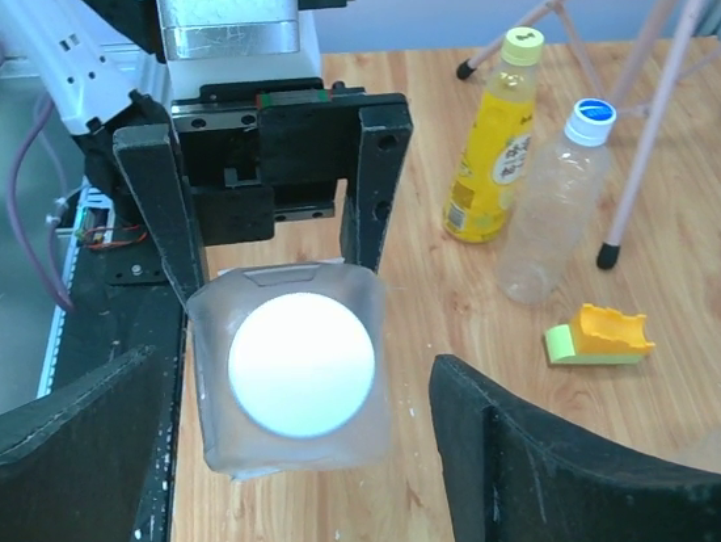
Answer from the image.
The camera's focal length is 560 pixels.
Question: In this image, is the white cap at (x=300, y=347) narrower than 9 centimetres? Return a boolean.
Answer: true

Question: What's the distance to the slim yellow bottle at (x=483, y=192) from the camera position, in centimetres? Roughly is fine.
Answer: 54 centimetres

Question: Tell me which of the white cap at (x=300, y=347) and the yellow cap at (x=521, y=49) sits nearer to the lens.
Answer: the white cap

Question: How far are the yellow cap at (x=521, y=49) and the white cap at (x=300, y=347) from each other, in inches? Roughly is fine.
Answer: 15 inches

